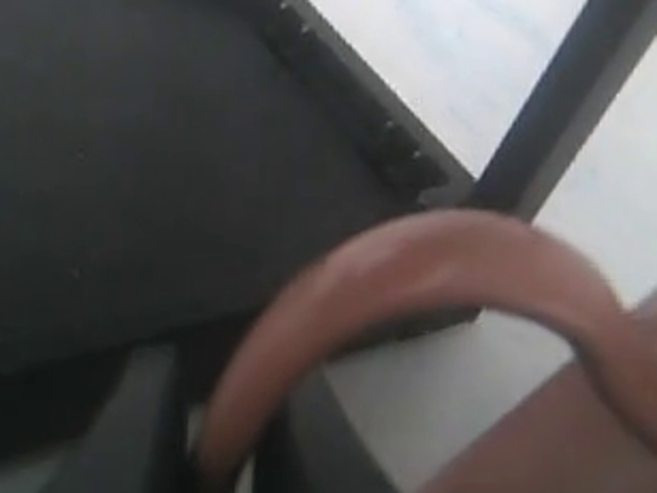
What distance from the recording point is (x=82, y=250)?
0.590ft

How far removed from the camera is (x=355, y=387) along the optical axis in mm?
191

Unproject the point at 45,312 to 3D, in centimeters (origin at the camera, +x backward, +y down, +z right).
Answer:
(-16.7, 1.1, -4.5)

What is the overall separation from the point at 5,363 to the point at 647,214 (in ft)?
0.600

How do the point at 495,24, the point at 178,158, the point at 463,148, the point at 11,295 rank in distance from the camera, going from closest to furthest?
1. the point at 11,295
2. the point at 178,158
3. the point at 463,148
4. the point at 495,24

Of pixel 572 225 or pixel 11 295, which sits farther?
pixel 572 225

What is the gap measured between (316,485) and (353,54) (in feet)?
0.521

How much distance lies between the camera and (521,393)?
205 millimetres

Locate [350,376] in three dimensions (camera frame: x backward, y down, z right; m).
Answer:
(-0.193, 0.023, 0.004)

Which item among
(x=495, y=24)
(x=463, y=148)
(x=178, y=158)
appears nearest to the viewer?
(x=178, y=158)

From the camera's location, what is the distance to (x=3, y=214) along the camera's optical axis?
0.590 feet

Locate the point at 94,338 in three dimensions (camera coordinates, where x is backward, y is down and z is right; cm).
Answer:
(-14.8, 1.3, -3.3)

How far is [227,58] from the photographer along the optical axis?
23.8cm

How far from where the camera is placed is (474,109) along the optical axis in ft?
0.924

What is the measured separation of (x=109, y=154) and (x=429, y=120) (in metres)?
0.098

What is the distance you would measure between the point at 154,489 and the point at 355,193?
0.128 meters

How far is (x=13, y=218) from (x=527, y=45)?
0.190 metres

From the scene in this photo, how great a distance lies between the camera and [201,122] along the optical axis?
0.713 ft

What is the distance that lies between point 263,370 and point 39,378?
5.6 cm

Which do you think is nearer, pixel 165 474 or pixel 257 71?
pixel 165 474

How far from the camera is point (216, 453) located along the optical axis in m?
0.101

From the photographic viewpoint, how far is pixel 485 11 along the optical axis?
1.081ft
